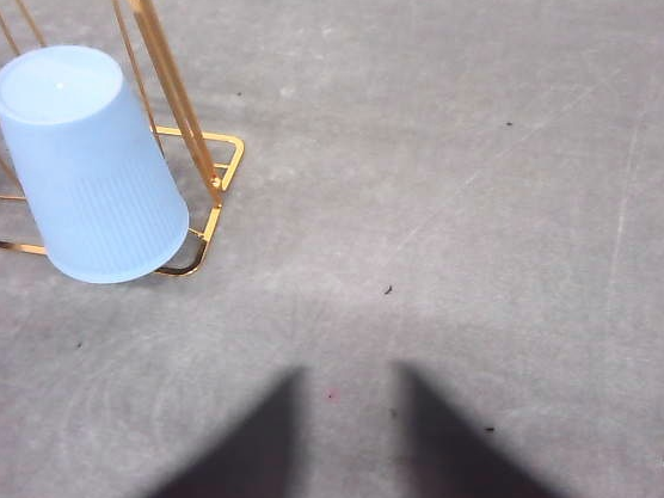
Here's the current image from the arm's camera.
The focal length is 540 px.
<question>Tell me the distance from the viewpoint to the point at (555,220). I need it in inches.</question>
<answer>14.7 inches</answer>
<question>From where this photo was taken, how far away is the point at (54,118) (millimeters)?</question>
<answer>240 millimeters</answer>
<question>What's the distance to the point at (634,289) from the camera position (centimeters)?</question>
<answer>34.0 centimeters</answer>
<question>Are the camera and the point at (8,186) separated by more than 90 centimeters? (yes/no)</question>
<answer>No</answer>
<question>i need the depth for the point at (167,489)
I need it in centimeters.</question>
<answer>7.4 centimeters</answer>
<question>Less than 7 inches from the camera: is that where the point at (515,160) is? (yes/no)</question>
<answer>No</answer>
